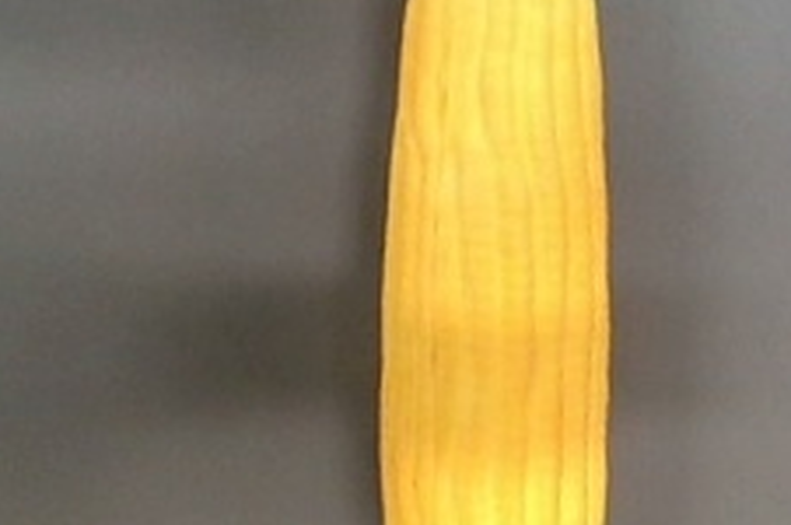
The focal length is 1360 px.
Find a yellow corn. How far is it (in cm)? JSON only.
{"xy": [495, 285], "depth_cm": 27.0}
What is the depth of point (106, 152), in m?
0.308
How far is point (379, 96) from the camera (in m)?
0.305
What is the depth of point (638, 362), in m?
0.319
